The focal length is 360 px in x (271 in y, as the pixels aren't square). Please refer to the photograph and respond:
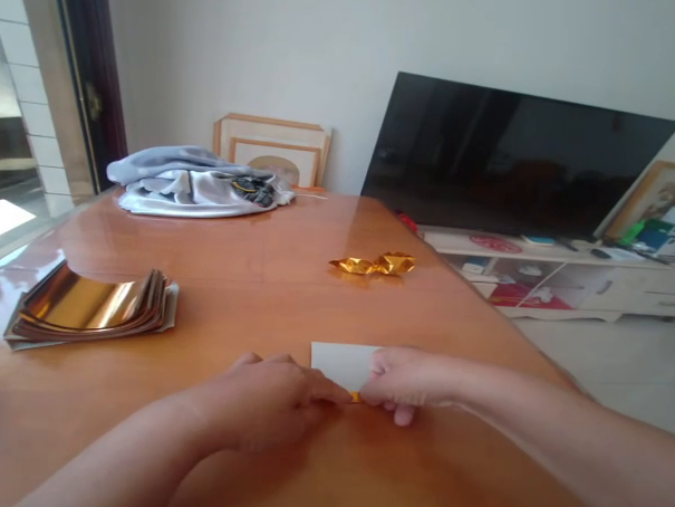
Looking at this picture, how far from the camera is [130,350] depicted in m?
0.388

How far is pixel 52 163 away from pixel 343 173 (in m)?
1.116

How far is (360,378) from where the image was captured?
15.42 inches

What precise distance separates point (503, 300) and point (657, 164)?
113.5 centimetres

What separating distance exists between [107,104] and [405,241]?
116.4cm

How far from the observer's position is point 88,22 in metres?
1.004

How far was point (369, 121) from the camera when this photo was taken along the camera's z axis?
4.660ft

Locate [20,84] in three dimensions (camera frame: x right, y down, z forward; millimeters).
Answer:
(-1013, -715, 1112)

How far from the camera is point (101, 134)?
1194 millimetres

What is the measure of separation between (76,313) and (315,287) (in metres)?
0.322

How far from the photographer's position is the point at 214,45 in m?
1.408

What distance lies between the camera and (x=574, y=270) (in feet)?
6.108

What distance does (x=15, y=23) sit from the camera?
3.256 feet

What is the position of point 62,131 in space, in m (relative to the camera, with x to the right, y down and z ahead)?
(-0.939, -0.551, 1.186)

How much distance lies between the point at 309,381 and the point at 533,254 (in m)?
1.780

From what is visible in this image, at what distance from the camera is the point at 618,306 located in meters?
2.063

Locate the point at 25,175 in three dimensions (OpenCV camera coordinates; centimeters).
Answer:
(-234.0, -77.5, 257.7)
